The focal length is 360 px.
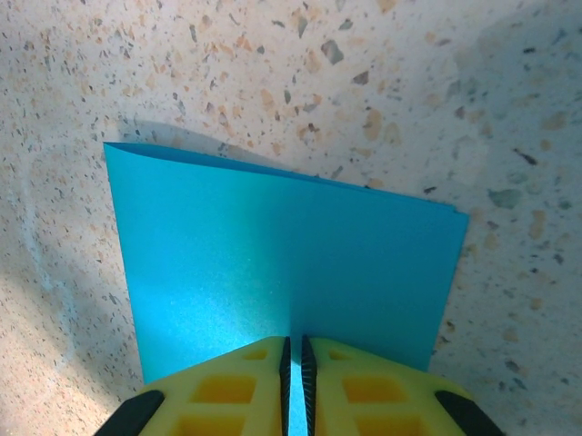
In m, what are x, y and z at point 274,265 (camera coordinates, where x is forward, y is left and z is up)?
(0.086, 0.004, -0.011)

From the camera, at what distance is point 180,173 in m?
0.091

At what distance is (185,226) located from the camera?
9.7cm

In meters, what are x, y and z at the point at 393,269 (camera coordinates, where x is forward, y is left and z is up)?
(0.072, -0.020, -0.010)

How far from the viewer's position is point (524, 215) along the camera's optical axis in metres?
0.059

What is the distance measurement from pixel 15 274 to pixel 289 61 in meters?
0.196

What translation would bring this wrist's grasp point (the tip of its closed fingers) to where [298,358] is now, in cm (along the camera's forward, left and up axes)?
(0.0, 0.0, -0.1)

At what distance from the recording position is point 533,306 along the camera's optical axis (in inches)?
2.45

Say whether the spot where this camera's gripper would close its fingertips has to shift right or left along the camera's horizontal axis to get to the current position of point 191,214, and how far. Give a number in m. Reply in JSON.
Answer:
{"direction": "left", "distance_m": 0.028}

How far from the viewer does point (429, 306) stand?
71mm

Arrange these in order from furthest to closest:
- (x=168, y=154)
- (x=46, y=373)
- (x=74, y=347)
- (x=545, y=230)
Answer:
(x=46, y=373) → (x=74, y=347) → (x=168, y=154) → (x=545, y=230)

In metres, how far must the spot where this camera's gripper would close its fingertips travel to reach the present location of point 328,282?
0.025

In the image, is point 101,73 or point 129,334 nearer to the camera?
point 101,73

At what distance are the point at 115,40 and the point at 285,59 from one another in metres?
0.054

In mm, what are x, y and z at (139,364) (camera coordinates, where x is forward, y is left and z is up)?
(145, 63, -59)

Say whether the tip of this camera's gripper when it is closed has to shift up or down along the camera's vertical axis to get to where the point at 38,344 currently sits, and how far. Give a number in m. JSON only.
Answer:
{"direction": "down", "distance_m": 0.036}

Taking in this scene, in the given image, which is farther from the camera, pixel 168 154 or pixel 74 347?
pixel 74 347

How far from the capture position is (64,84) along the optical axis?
113mm

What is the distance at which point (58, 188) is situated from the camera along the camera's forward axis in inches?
5.33

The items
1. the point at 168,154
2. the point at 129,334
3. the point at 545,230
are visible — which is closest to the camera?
the point at 545,230

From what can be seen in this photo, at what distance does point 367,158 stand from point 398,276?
2.4 centimetres

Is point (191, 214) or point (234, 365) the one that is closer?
point (234, 365)

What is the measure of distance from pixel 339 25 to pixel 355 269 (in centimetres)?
4.8

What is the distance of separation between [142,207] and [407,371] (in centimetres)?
8.2

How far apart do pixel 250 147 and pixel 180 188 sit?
0.023 m

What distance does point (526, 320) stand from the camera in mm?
63

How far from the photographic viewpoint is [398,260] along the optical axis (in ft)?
0.232
